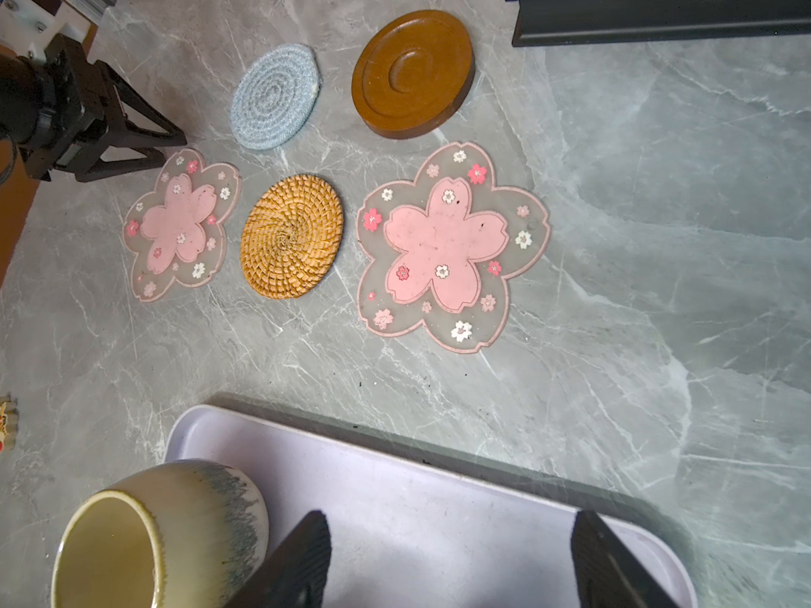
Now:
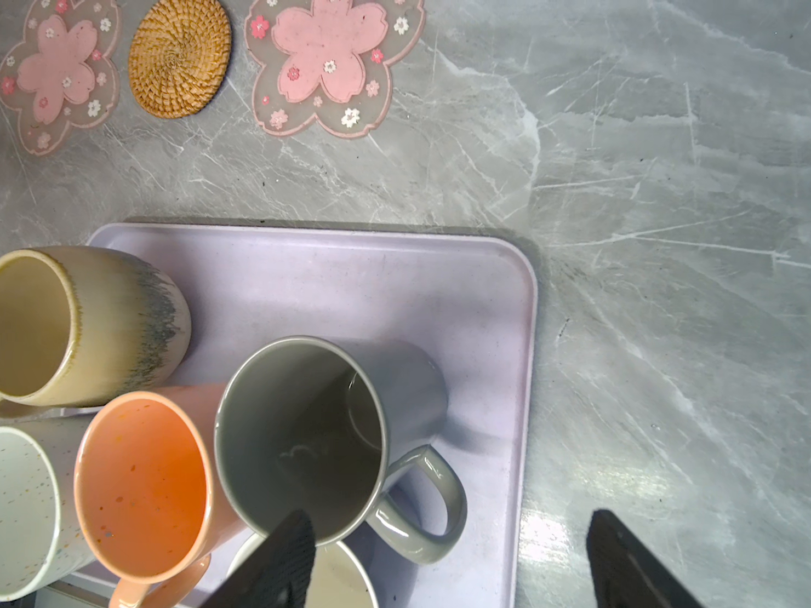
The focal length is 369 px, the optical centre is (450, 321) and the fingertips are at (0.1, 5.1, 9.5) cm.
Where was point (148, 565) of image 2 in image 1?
out of view
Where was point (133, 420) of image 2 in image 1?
out of view
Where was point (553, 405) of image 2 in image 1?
out of view
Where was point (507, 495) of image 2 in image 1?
out of view
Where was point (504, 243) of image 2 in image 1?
[652, 537]
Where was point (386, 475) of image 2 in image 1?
out of view
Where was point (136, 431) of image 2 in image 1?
out of view
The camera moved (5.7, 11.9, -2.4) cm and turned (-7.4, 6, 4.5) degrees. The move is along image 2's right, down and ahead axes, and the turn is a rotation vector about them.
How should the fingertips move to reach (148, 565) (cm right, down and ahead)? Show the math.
Match in image 1: out of view, so can't triangulate
Estimated depth ≈ 19.4 cm
Right of the camera ≈ -15.9 cm
Down from the camera ≈ 12.0 cm
Offset = (right, down, depth) - fingertips = (-15.9, 12.0, 19.4) - (0.1, 5.1, 9.5) = (-16.0, 6.9, 9.9) cm
Would closing now pinch that exact spot? no
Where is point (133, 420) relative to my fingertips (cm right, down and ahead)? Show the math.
Match in image 1: out of view, so can't triangulate
Estimated depth ≈ 21.2 cm
Right of the camera ≈ -18.2 cm
Down from the camera ≈ 5.4 cm
Offset = (right, down, depth) - fingertips = (-18.2, 5.4, 21.2) - (0.1, 5.1, 9.5) = (-18.3, 0.3, 11.7) cm
Would closing now pinch that exact spot? no
